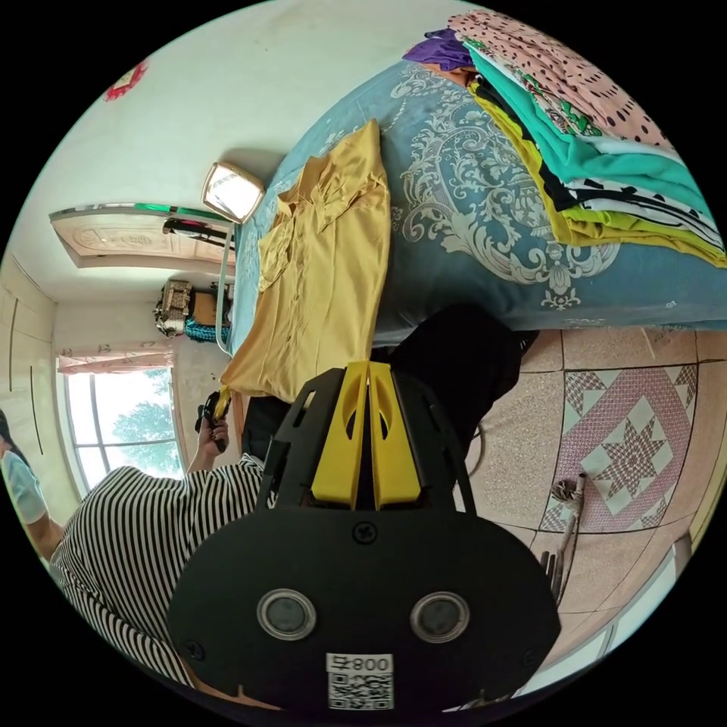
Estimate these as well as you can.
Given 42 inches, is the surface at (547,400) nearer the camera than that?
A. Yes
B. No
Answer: A.
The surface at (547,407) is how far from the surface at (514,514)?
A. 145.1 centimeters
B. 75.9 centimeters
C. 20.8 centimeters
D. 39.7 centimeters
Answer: D.
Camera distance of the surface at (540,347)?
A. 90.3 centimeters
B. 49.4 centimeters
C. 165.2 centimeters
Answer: B.
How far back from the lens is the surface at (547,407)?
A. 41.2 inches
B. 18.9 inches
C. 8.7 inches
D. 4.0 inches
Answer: B.
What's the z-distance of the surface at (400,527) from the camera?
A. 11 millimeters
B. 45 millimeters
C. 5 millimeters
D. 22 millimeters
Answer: B.
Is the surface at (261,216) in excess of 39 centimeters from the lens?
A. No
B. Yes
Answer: B.
